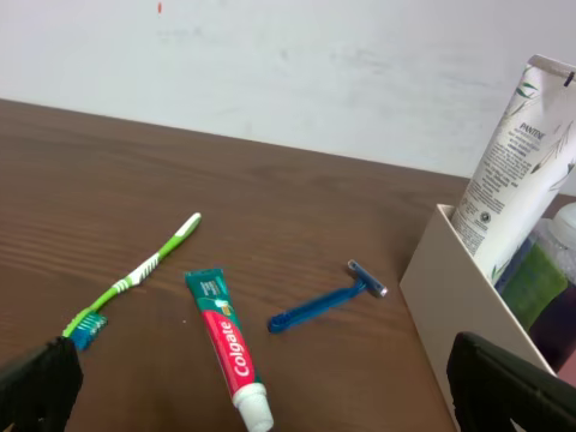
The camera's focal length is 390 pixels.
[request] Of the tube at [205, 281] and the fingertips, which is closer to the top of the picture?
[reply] The tube at [205, 281]
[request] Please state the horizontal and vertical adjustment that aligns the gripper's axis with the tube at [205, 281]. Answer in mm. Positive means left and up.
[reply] (41, -118)
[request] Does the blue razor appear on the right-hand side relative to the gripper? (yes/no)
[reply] Yes
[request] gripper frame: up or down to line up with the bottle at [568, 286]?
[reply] down
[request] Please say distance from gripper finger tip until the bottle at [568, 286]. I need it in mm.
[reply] 259
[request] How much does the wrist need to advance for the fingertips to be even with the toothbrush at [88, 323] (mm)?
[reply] 144
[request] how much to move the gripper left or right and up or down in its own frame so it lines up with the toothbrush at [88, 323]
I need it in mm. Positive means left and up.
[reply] (119, -118)
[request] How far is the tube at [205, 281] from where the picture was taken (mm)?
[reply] 324
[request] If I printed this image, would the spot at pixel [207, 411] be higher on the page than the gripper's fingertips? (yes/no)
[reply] No
